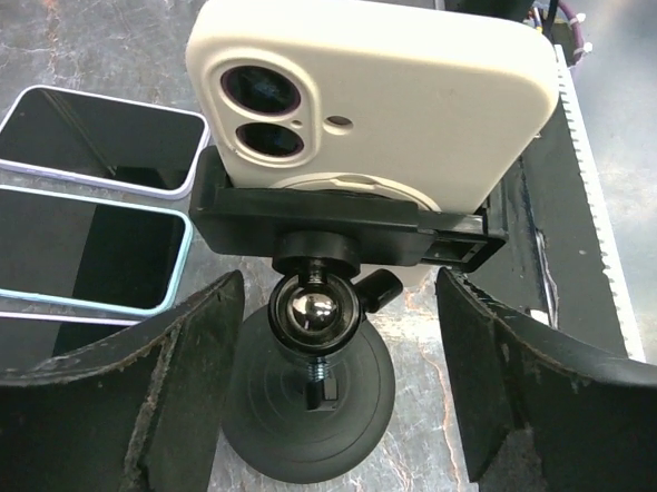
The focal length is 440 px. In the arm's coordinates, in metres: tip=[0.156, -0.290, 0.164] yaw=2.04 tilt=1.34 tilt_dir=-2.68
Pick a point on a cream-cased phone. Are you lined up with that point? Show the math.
Cream-cased phone: pixel (324, 91)
Where the gripper would land if lowered straight down: (340, 281)
Error right in the image ~ -0.006 m
Error up in the image ~ 0.012 m
Image right, in the arm's axes = (cos(yaw), sin(yaw)) = (cos(2.04), sin(2.04)) = (-0.452, 0.892)
Image up, in the arm's axes = (-sin(yaw), cos(yaw)) = (-0.892, -0.452)
Move = error right * image right + error up * image up = -0.006 * (-0.452, 0.892) + 0.012 * (-0.892, -0.452) = (-0.008, -0.011) m
Target = tip + move = (0.156, -0.290) + (-0.008, -0.011) = (0.148, -0.301) m
Length of the move = sqrt((-0.008)**2 + (-0.011)**2) = 0.014 m
Lined up (within 0.02 m)? 0.014 < 0.02, so yes
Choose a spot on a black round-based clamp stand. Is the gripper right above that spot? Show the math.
Black round-based clamp stand: pixel (290, 442)
Where the gripper would land if lowered straight down: (340, 281)
Error right in the image ~ -0.022 m
Error up in the image ~ -0.050 m
Image right, in the arm's axes = (cos(yaw), sin(yaw)) = (cos(2.04), sin(2.04)) = (-0.452, 0.892)
Image up, in the arm's axes = (-sin(yaw), cos(yaw)) = (-0.892, -0.452)
Move = error right * image right + error up * image up = -0.022 * (-0.452, 0.892) + (-0.050) * (-0.892, -0.452) = (0.055, 0.003) m
Target = tip + move = (0.156, -0.290) + (0.055, 0.003) = (0.211, -0.287) m
Length of the move = sqrt(0.055**2 + 0.003**2) = 0.055 m
Lined up (within 0.02 m)? 0.055 >= 0.02, so no
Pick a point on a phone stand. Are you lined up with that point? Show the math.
Phone stand: pixel (302, 420)
Where the gripper would land if lowered straight down: (340, 281)
Error right in the image ~ -0.015 m
Error up in the image ~ -0.037 m
Image right, in the arm's axes = (cos(yaw), sin(yaw)) = (cos(2.04), sin(2.04)) = (-0.452, 0.892)
Image up, in the arm's axes = (-sin(yaw), cos(yaw)) = (-0.892, -0.452)
Move = error right * image right + error up * image up = -0.015 * (-0.452, 0.892) + (-0.037) * (-0.892, -0.452) = (0.040, 0.003) m
Target = tip + move = (0.156, -0.290) + (0.040, 0.003) = (0.196, -0.287) m
Length of the move = sqrt(0.040**2 + 0.003**2) = 0.040 m
Lined up (within 0.02 m)? 0.040 >= 0.02, so no
